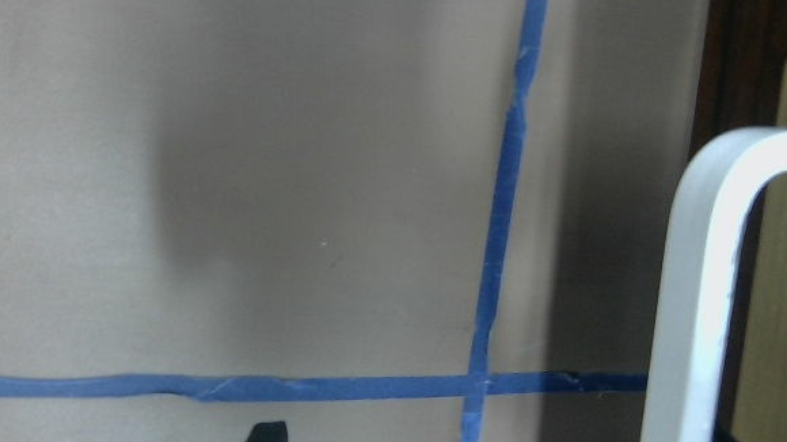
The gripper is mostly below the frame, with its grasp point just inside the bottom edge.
### For alignment with the metal handle at 688,328, what lateral step should the arm take?
1. 5.0 cm to the left
2. 5.0 cm to the right
2. 5.0 cm to the right

### Please tell me how far I should go up or down in the end effector's frame to center on the metal handle at 688,328.
1. 2.9 cm down
2. 2.9 cm up
2. 2.9 cm up

